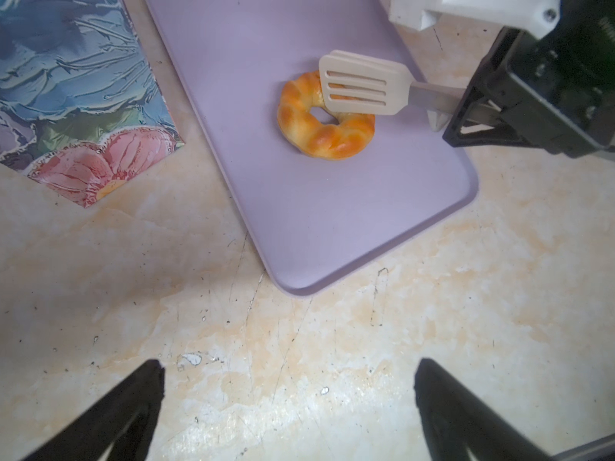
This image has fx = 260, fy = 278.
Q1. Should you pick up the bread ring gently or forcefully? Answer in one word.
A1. Gently

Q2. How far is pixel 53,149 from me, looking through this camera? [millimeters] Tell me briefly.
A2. The depth of pixel 53,149 is 164 millimetres.

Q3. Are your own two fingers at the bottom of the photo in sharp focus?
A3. No, they look blurry compared with the tabletop.

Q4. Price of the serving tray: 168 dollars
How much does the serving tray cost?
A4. 168 dollars

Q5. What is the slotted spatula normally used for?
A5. Lifting and turning food

